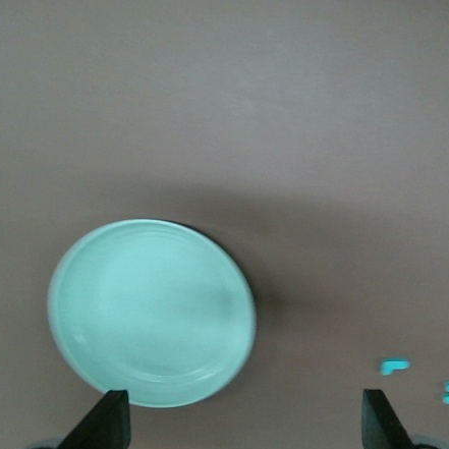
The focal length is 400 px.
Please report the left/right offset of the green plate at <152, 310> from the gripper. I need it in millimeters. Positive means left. 113
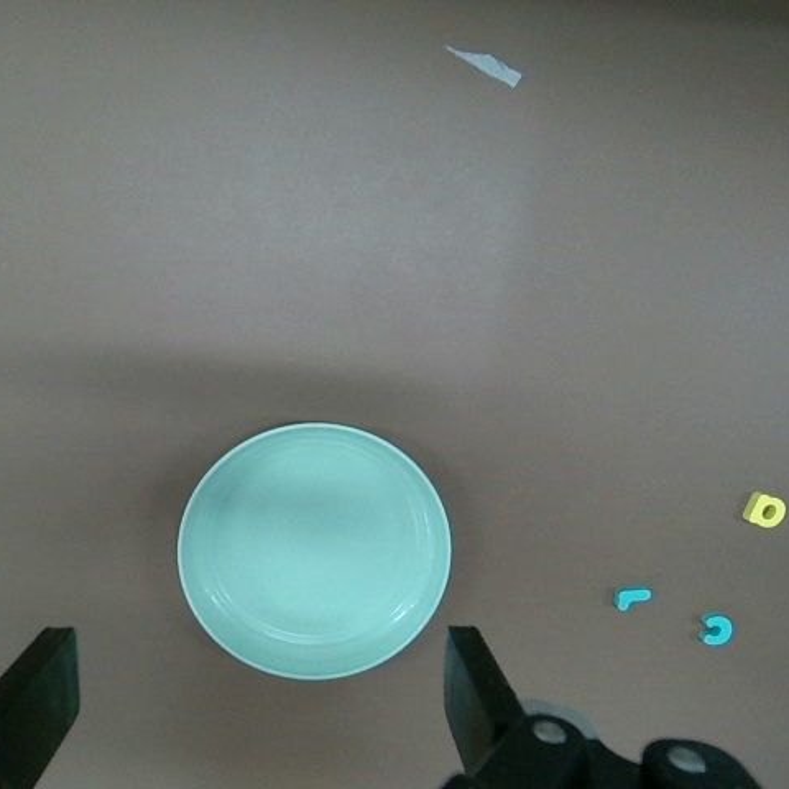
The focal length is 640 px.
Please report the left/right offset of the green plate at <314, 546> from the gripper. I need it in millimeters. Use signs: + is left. -19
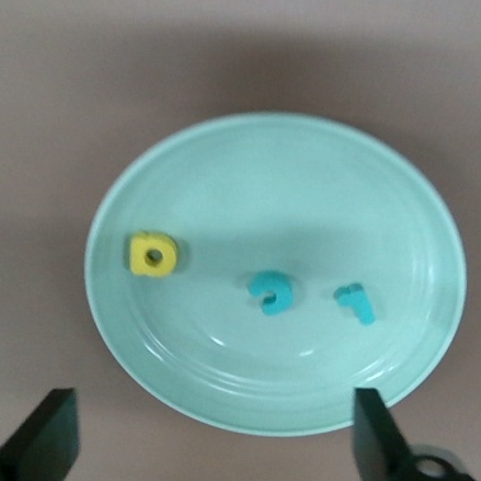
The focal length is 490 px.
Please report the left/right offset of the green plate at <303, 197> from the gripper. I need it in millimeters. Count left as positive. -39
